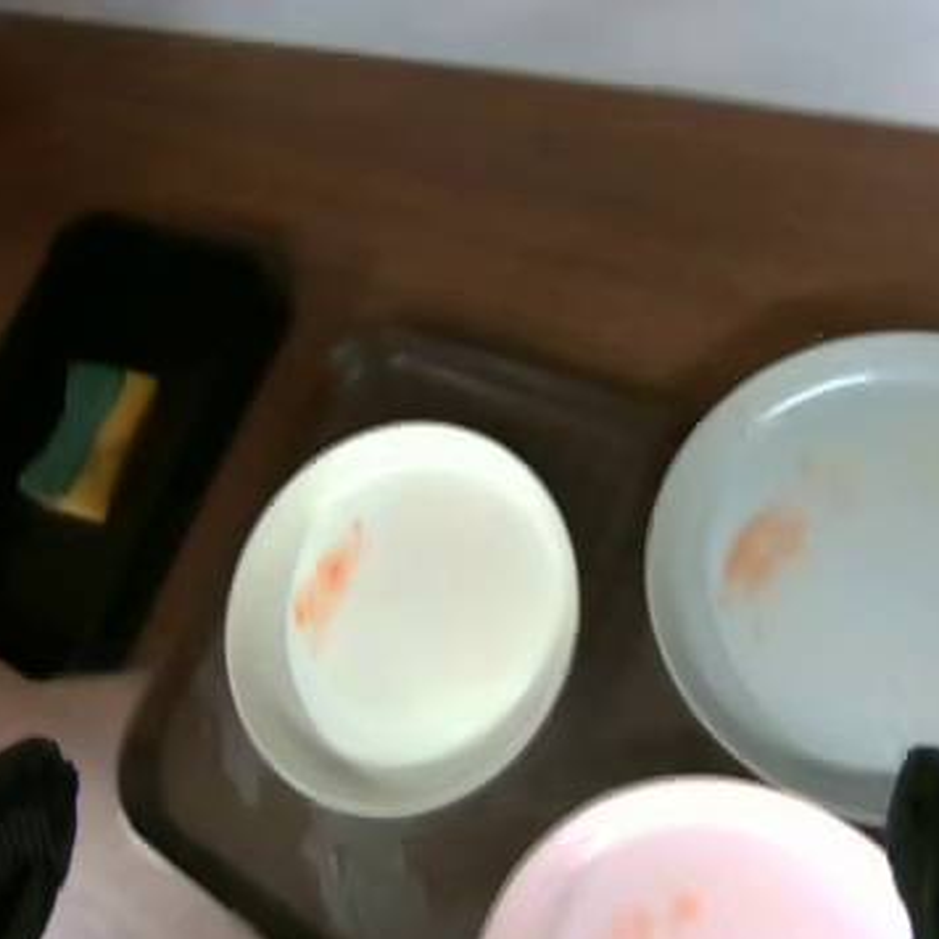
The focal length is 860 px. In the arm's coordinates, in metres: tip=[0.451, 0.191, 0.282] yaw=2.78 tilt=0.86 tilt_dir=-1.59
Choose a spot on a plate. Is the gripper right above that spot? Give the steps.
Plate: at (921, 557)
Spot straight below the gripper: (732, 796)
Gap right in the picture ≈ 0.082 m
Gap up in the picture ≈ 0.091 m
Picture right, in the arm's axes = (cos(yaw), sin(yaw)) = (cos(2.78), sin(2.78)) = (-0.935, 0.354)
Picture up, in the arm's axes = (-sin(yaw), cos(yaw)) = (-0.354, -0.935)
Move = gap right · picture right + gap up · picture up = 0.082 · (-0.935, 0.354) + 0.091 · (-0.354, -0.935) = (-0.109, -0.056) m
New position = tip + move = (0.451, 0.191) + (-0.109, -0.056) = (0.342, 0.135) m
Distance to move = √((-0.109)² + (-0.056)²) = 0.123 m
Lined up (within 0.02 m)? 0.123 ≥ 0.02, so no
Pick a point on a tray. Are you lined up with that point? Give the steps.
Tray: at (331, 879)
Spot straight below the gripper: (732, 796)
Gap right in the picture ≈ -0.189 m
Gap up in the picture ≈ -0.038 m
Picture right, in the arm's axes = (cos(yaw), sin(yaw)) = (cos(2.78), sin(2.78)) = (-0.935, 0.354)
Picture up, in the arm's axes = (-sin(yaw), cos(yaw)) = (-0.354, -0.935)
Move = gap right · picture right + gap up · picture up = -0.189 · (-0.935, 0.354) + (-0.038) · (-0.354, -0.935) = (0.190, -0.031) m
New position = tip + move = (0.451, 0.191) + (0.190, -0.031) = (0.641, 0.160) m
Distance to move = √(0.190² + (-0.031)²) = 0.193 m
Lined up (within 0.02 m)? 0.193 ≥ 0.02, so no
